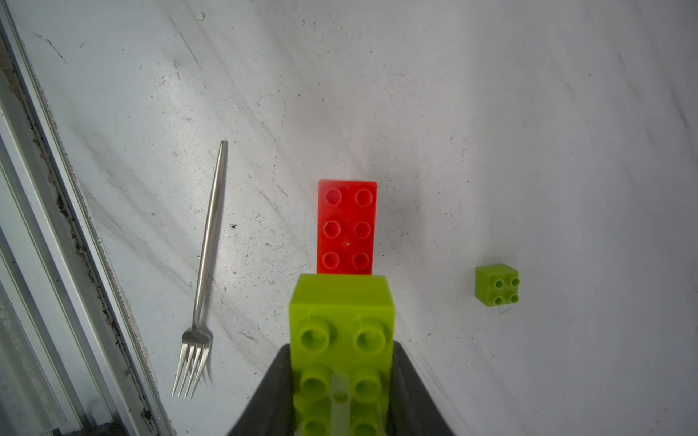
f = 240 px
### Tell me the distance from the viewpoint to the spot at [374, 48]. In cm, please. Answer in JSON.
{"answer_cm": 20.8}

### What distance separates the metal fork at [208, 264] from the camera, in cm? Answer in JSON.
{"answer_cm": 22.0}

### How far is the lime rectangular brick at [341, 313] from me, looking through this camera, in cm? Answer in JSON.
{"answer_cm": 7.8}

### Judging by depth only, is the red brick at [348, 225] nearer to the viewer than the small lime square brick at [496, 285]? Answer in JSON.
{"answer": true}

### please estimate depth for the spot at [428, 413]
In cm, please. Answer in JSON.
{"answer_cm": 6.2}

